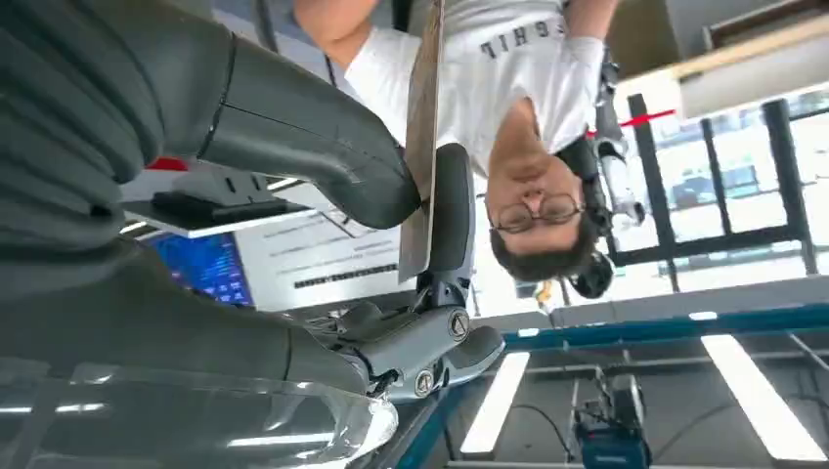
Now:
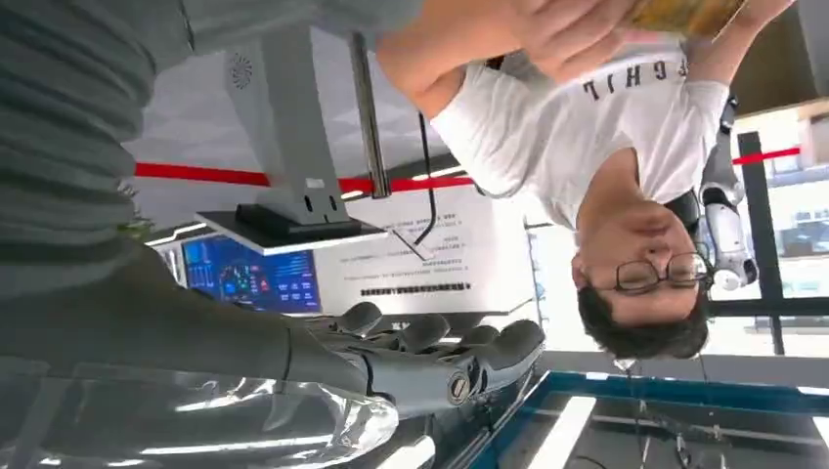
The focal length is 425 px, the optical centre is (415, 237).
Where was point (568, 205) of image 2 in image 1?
[481, 156]
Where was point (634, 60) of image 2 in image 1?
[520, 21]
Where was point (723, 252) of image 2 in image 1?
[618, 198]
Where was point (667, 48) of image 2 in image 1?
[545, 9]
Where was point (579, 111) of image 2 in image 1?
[479, 68]
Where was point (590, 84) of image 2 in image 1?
[487, 45]
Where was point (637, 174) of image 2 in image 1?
[534, 122]
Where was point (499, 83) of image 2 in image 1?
[404, 45]
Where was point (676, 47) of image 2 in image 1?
[552, 8]
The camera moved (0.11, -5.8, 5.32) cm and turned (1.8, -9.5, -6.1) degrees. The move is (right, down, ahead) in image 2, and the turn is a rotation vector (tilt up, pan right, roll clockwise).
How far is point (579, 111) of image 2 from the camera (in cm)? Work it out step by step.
Match in image 1: (479, 68)
Lens distortion: small
Without the rotation = (479, 68) rotated by (-1.8, 9.5, 6.1) degrees = (570, 88)
Disparity in y = 88 - 111 = -23 px
Pixels from centre = 88 - 237 = -149 px
Depth = (focal length * move down - pixels from centre * move ahead) / disparity = (425 * (-5.8) - (-149) * 5.32) / (-23) = (-2465 - (-792.68)) / (-23) = -1672.32 / (-23) = 72.7 cm
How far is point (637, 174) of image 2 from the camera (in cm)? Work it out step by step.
Match in image 1: (534, 122)
Lens distortion: small
Without the rotation = (534, 122) rotated by (-1.8, 9.5, 6.1) degrees = (625, 147)
Disparity in y = 147 - 174 = -27 px
Pixels from centre = 147 - 237 = -90 px
Depth = (focal length * move down - pixels from centre * move ahead) / disparity = (425 * (-5.8) - (-90) * 5.32) / (-27) = (-2465 - (-478.8)) / (-27) = -1986.2 / (-27) = 73.6 cm
